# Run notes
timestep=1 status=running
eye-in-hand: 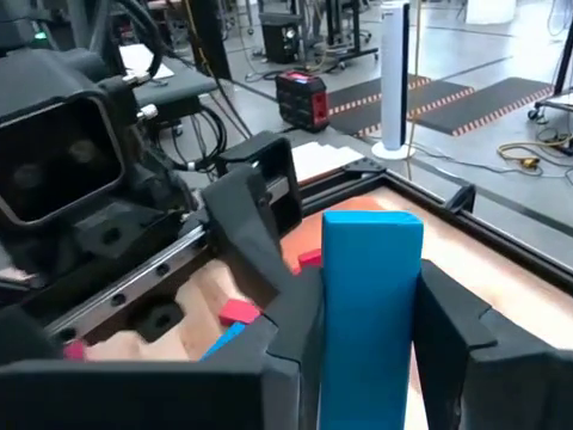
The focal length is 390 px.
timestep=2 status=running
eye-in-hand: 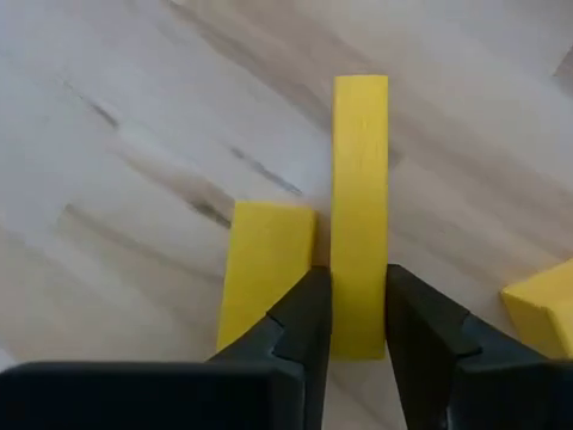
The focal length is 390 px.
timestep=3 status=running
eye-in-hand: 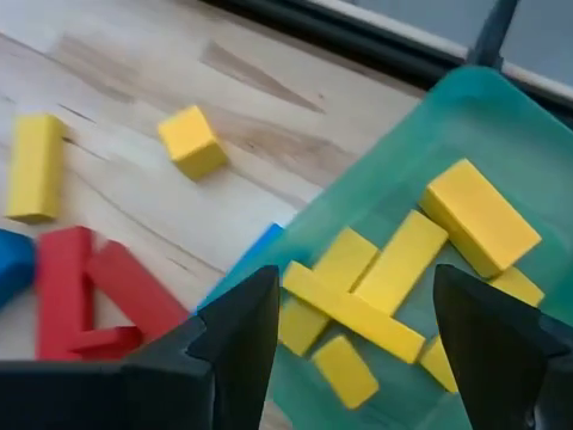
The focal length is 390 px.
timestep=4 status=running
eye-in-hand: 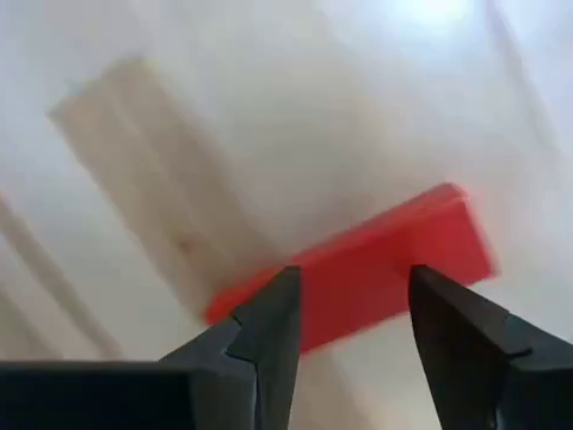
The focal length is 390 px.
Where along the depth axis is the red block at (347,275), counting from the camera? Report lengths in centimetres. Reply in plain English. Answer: Roughly 11.5 cm.
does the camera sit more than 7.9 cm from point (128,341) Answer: Yes.
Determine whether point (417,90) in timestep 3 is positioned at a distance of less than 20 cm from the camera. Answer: No.
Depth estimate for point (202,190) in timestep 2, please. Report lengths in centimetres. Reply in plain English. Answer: About 13.3 cm.
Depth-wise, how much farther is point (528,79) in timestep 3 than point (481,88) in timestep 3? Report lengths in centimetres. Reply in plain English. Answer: That's about 4.3 cm.
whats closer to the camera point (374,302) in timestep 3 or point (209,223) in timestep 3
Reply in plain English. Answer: That's point (374,302) in timestep 3.
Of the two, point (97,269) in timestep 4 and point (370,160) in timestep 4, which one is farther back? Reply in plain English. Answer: Point (97,269) in timestep 4 is the farther one.
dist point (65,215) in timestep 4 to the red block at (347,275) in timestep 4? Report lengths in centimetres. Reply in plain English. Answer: Roughly 10.0 cm in a straight line.
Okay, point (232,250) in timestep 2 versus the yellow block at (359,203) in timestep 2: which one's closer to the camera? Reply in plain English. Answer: That's the yellow block at (359,203) in timestep 2.
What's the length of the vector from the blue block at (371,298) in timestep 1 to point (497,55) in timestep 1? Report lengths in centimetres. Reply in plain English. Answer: Looks like 533.6 cm.
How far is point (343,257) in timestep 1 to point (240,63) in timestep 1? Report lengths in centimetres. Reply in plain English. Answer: Straight line: 544.8 cm.
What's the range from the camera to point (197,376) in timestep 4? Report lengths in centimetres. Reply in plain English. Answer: Roughly 3.9 cm from the viewpoint.
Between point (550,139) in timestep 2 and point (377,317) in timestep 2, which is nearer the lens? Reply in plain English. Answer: Point (377,317) in timestep 2 sits closer.
